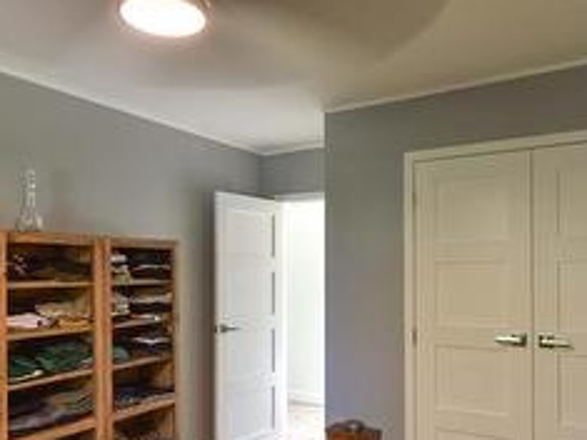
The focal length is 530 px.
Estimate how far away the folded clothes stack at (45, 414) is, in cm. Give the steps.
Opposite edges: (7, 420), (93, 396)
Physical size ≈ 39.4 cm
Size in pixels = √((93 - 7)² + (420 - 396)²) = 89 px
Depth = focal length · physical size / size in pixels = 530 · 39.4 / 89 = 234.6 cm
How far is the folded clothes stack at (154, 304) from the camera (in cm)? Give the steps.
Opposite edges: (129, 304), (174, 303)
Physical size ≈ 24.9 cm
Size in pixels = √((174 - 129)² + (304 - 303)²) = 45 px
Depth = focal length · physical size / size in pixels = 530 · 24.9 / 45 = 293.3 cm
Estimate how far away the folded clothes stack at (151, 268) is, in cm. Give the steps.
Opposite edges: (128, 266), (173, 268)
Physical size ≈ 24.7 cm
Size in pixels = √((173 - 128)² + (268 - 266)²) = 45 px
Depth = focal length · physical size / size in pixels = 530 · 24.7 / 45 = 290.9 cm
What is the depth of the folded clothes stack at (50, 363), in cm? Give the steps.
Opposite edges: (7, 367), (92, 351)
Physical size ≈ 38.5 cm
Size in pixels = √((92 - 7)² + (367 - 351)²) = 86 px
Depth = focal length · physical size / size in pixels = 530 · 38.5 / 86 = 237.3 cm
